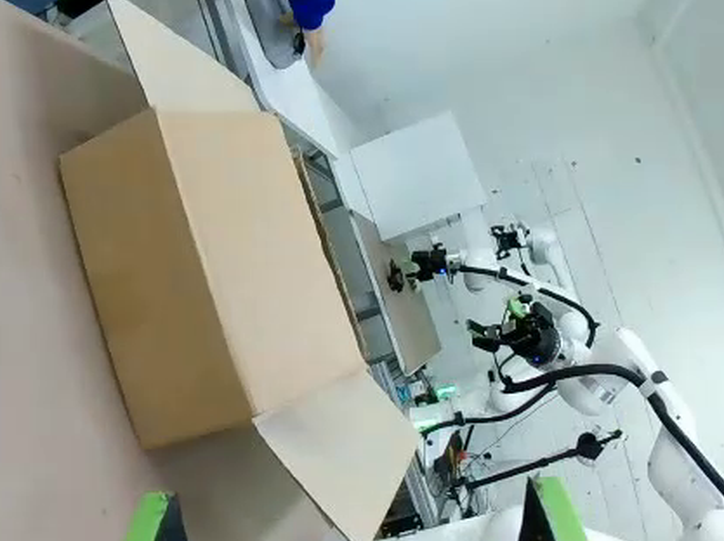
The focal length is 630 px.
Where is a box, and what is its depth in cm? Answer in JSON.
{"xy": [224, 321], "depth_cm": 44.4}
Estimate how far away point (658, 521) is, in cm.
309.1
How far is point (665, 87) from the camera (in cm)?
313.6
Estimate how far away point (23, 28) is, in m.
0.49
